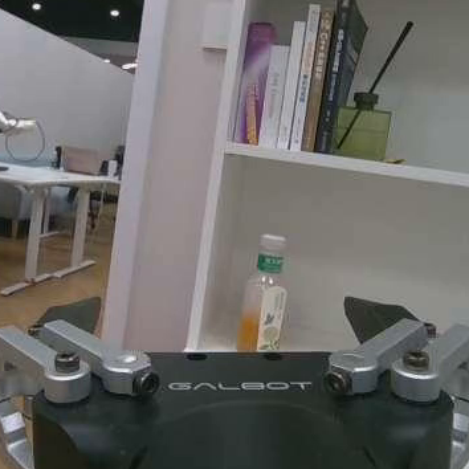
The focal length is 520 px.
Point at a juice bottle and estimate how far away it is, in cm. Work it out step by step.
Position in the image: (264, 305)
Opposite edges: (246, 291), (285, 297)
Apparent span = sqrt((285 - 246)**2 + (297 - 291)**2) = 39 px
True span ~ 6.3 cm
Depth = focal length * true span / apparent span = 520 * 6.3 / 39 = 84.0 cm
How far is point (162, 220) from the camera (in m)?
1.123
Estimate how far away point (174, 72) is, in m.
1.101
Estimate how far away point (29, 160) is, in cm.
457.6
